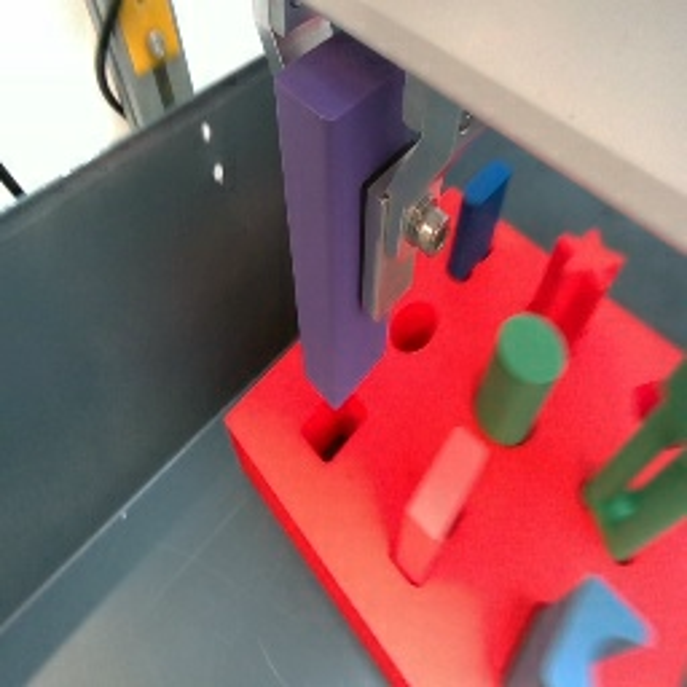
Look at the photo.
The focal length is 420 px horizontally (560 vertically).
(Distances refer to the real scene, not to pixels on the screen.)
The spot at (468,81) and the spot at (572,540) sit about 0.207 meters from each other.
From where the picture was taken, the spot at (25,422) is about 0.222 meters away.
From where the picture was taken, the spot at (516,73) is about 0.065 meters away.
